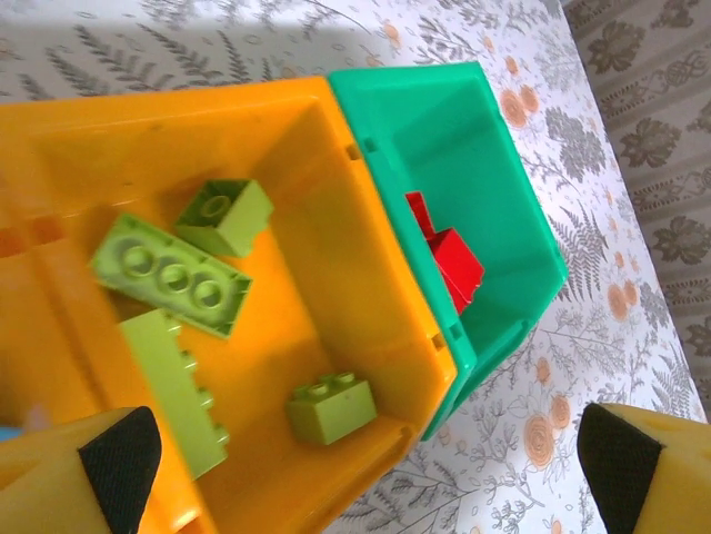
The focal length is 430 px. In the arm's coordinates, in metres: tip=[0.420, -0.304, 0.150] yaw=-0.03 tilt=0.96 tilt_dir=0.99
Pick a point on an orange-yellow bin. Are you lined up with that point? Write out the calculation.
Orange-yellow bin: pixel (356, 279)
Where the gripper would land if lowered vertically: (219, 420)
Gap right in the picture ≈ 0.049 m
Gap up in the picture ≈ 0.060 m
Picture right, in the arm's axes = (cos(yaw), sin(yaw)) = (cos(-0.03), sin(-0.03)) = (1.000, -0.030)
Picture up, in the arm's axes = (-sin(yaw), cos(yaw)) = (0.030, 1.000)
Move = gap right · picture right + gap up · picture up = 0.049 · (1.000, -0.030) + 0.060 · (0.030, 1.000) = (0.051, 0.059) m
Target = tip + move = (0.420, -0.304) + (0.051, 0.059) = (0.471, -0.245) m
Distance to move = √(0.051² + 0.059²) = 0.078 m
Lined up (within 0.02 m)? 0.078 ≥ 0.02, so no
